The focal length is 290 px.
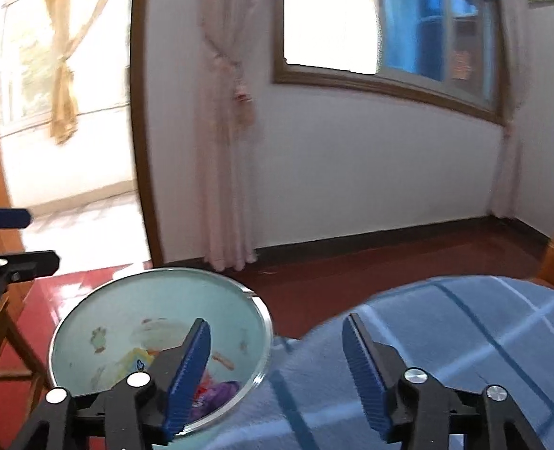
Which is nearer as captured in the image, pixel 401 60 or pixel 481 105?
pixel 401 60

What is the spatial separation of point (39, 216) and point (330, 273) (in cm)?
278.6

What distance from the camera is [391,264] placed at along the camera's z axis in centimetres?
154.2

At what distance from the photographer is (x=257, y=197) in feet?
4.263

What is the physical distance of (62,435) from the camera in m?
0.043

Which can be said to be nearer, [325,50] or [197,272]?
[197,272]

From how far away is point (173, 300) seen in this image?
0.348 m

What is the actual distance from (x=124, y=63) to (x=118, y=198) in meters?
1.305

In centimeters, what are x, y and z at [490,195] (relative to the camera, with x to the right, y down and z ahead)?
(173.4, -27.5, 193.2)

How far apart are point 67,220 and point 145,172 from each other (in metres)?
1.668

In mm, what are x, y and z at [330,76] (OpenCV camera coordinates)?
(236, -664, 1179)

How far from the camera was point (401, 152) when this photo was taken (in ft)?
4.832

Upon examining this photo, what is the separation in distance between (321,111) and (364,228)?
69.5 centimetres

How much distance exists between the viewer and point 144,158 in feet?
3.462

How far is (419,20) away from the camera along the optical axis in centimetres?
125.7

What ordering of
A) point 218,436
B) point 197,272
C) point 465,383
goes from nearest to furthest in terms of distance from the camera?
point 218,436
point 465,383
point 197,272

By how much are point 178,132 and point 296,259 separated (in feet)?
2.747

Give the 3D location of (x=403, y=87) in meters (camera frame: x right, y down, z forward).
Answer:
(0.656, -0.727, 1.315)

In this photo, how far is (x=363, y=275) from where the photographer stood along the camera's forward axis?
4.718 ft

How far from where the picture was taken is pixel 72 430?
0.049 metres

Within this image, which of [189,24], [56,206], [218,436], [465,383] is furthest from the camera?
[56,206]

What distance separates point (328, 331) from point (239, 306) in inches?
4.45

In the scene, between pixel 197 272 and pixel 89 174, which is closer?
pixel 197 272
